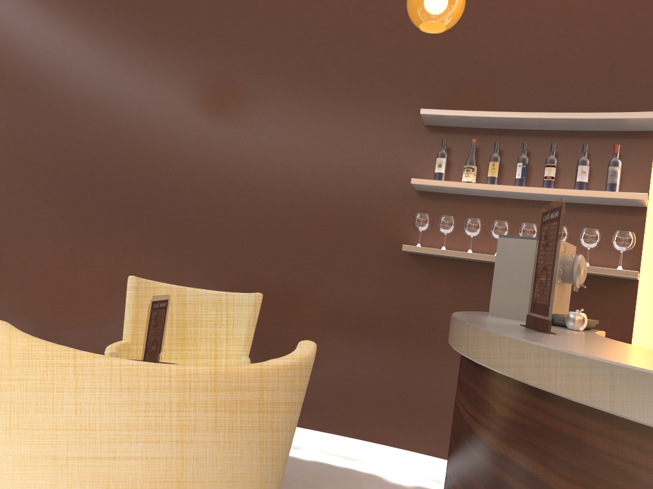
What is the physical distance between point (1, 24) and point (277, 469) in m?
4.05

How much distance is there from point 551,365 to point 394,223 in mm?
2589

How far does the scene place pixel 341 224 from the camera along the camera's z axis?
3.88 meters

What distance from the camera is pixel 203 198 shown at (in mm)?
4007

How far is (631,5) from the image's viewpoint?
11.1 ft

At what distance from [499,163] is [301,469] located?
2.20 metres

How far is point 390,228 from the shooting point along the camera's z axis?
150 inches

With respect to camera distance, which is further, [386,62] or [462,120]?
[386,62]

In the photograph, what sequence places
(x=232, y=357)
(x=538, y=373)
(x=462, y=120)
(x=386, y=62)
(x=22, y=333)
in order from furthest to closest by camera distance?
(x=386, y=62)
(x=462, y=120)
(x=232, y=357)
(x=538, y=373)
(x=22, y=333)

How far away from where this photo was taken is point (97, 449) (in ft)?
3.36

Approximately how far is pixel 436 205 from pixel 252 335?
1.51 metres

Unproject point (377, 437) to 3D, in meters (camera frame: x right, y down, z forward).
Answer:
(0.33, 1.27, 3.72)

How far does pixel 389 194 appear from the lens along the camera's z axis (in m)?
3.82

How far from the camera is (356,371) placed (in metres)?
3.79

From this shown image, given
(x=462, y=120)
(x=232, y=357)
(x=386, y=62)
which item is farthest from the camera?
(x=386, y=62)

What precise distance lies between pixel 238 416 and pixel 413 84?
3158 mm

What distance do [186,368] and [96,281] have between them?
322 cm

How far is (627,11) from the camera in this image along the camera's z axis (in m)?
3.39

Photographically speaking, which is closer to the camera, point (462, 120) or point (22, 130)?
point (462, 120)

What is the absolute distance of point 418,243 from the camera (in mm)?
3624

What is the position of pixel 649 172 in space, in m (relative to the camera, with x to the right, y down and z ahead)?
(1.85, -0.42, 3.25)

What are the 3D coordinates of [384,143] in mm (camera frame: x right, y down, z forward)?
(398, -689, 3855)

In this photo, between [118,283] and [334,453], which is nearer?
[334,453]
